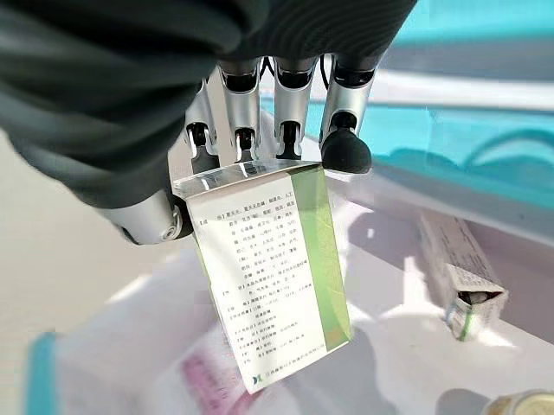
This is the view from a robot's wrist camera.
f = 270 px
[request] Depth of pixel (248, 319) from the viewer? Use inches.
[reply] approx. 3.2 inches
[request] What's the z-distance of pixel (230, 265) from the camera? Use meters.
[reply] approx. 0.076 meters
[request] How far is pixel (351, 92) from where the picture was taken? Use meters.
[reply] approx. 0.093 meters
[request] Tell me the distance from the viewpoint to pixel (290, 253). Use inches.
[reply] approx. 3.2 inches
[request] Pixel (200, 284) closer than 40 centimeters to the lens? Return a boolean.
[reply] true
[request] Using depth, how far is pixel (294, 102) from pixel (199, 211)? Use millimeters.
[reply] approx. 65 millimeters
